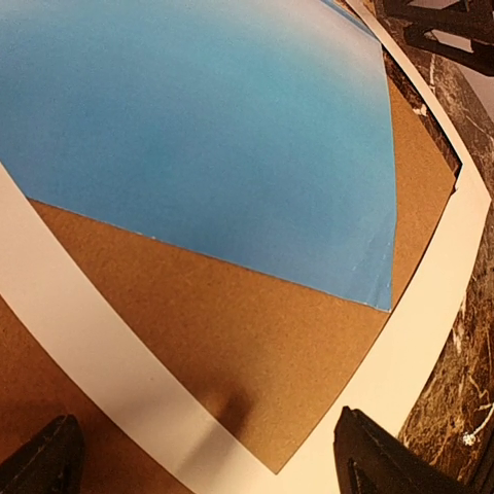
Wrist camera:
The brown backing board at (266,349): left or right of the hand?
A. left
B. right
B

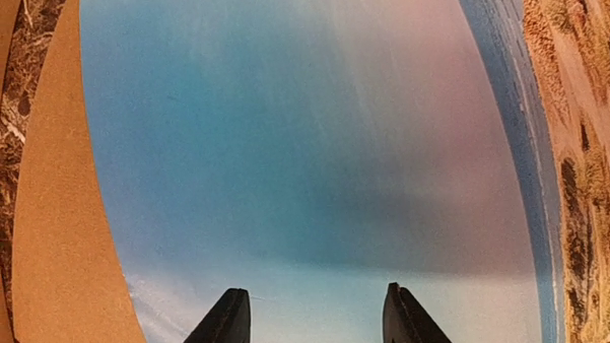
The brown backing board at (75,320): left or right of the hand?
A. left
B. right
A

